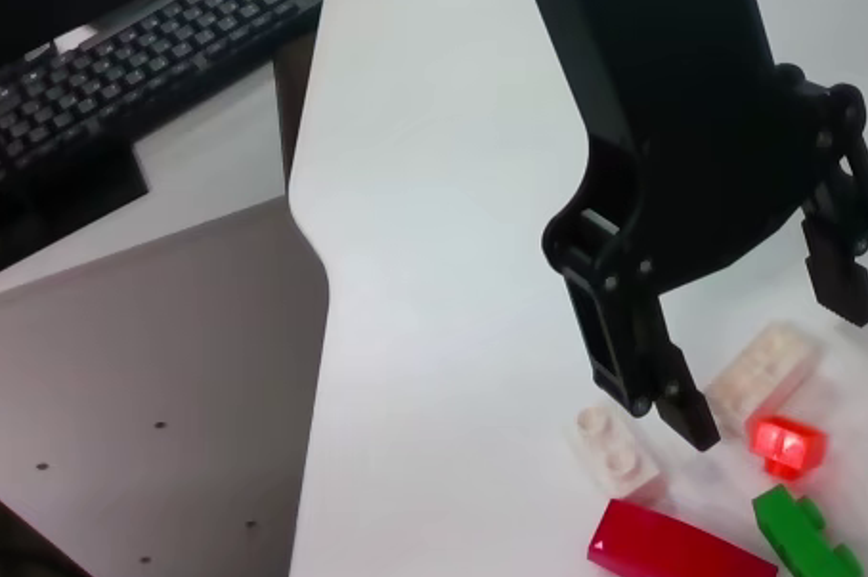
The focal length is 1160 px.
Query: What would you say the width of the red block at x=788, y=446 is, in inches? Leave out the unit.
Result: 0.8
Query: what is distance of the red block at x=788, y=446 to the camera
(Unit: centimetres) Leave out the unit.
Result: 31.1
